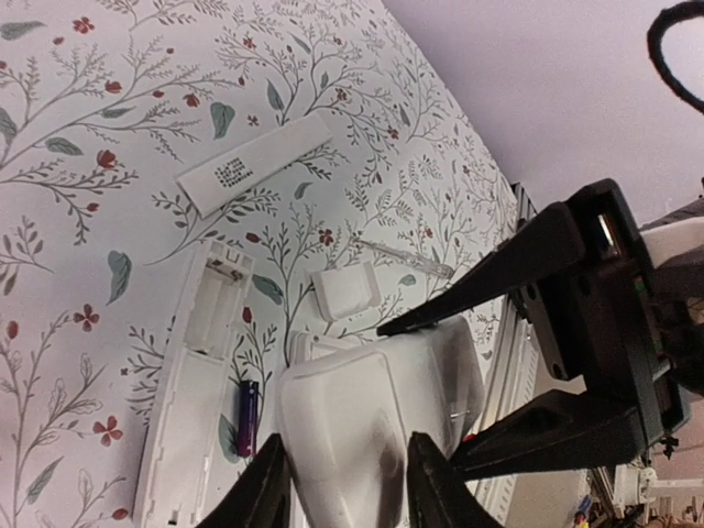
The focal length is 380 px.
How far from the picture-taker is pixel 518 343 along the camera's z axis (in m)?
0.458

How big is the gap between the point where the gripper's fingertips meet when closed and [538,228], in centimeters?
9.0

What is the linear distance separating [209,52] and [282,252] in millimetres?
166

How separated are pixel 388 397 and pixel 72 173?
0.615 ft

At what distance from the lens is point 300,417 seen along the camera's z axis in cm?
7.6

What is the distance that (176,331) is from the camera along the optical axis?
165mm

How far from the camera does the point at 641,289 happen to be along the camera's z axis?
102 mm

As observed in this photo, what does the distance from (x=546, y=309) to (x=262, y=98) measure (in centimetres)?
24.5

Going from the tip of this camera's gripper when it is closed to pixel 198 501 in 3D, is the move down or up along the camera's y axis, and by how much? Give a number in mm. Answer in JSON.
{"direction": "down", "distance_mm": 58}

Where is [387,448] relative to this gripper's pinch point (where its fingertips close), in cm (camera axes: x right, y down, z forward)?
(1.0, -0.2, -0.3)

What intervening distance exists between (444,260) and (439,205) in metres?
0.068

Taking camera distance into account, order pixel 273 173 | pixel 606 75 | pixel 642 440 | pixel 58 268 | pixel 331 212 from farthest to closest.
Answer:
1. pixel 606 75
2. pixel 331 212
3. pixel 273 173
4. pixel 58 268
5. pixel 642 440

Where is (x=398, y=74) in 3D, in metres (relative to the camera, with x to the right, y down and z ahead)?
(0.067, -0.245, 0.455)

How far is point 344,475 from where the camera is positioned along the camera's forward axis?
7.5 centimetres

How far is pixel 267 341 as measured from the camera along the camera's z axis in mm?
215

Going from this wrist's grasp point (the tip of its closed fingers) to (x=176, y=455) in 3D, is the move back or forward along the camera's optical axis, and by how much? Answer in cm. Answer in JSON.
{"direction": "forward", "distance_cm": 4.4}

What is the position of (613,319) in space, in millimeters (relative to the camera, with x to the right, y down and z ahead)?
(88, 20, 103)

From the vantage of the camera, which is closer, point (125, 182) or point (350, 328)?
point (125, 182)

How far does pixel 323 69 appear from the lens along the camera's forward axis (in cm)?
34.0

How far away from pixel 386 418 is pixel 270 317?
14.0 cm

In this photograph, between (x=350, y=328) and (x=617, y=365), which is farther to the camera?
(x=350, y=328)

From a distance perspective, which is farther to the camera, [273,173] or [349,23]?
[349,23]

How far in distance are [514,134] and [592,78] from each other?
0.187 m

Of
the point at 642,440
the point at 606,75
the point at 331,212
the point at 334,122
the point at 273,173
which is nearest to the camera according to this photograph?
the point at 642,440

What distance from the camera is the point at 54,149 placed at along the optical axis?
152mm

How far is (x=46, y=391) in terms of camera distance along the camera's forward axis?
0.124 metres

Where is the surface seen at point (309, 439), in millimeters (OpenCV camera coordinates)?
(-8, 39, 75)
